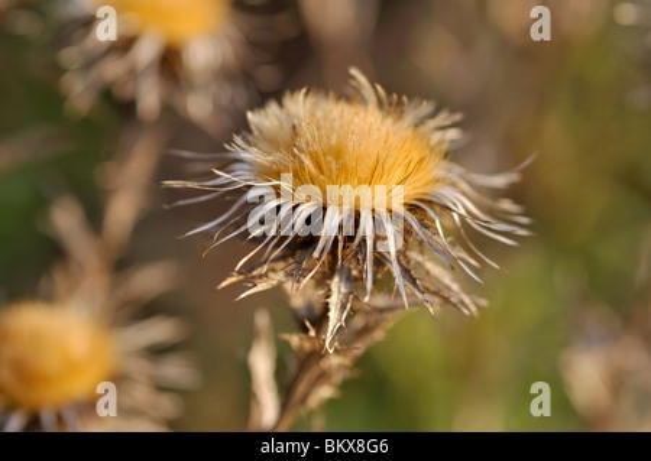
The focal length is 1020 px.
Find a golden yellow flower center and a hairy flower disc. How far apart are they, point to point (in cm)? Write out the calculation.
Golden yellow flower center: pixel (346, 148), depth ≈ 9.5 cm
Hairy flower disc: pixel (347, 214), depth ≈ 9.4 cm
Offset in the image plane ≈ 0.6 cm
Depth offset = 9.5 - 9.4 = 0.1 cm
Total distance = √(offset in the image plane² + depth offset²) = √(0.6² + 0.1²) = 0.6 cm
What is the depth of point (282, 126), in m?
0.103
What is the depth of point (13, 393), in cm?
12.6
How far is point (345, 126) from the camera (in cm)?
9.7
